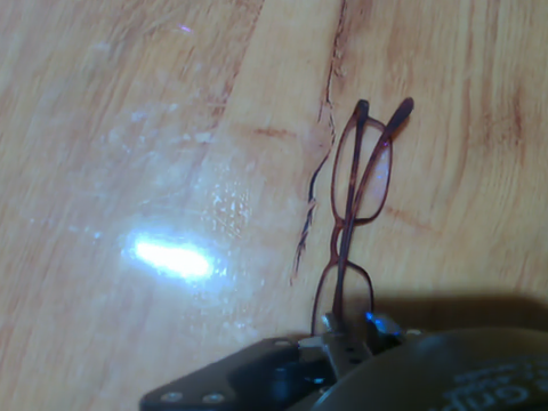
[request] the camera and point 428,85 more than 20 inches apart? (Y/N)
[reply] N
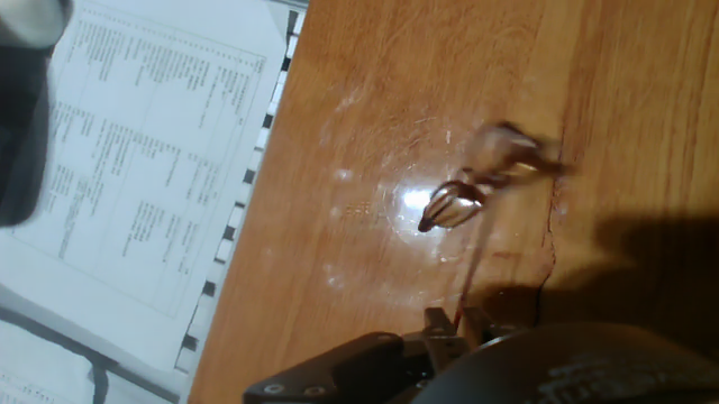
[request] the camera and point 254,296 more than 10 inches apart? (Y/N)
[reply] Y
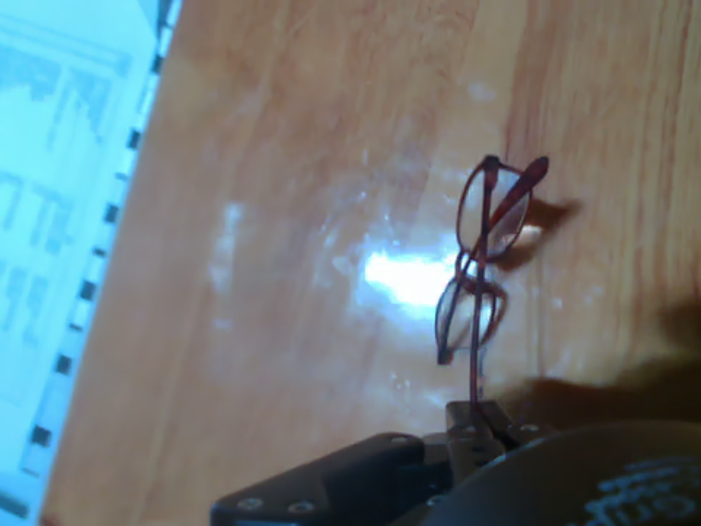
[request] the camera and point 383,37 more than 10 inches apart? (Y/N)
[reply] Y
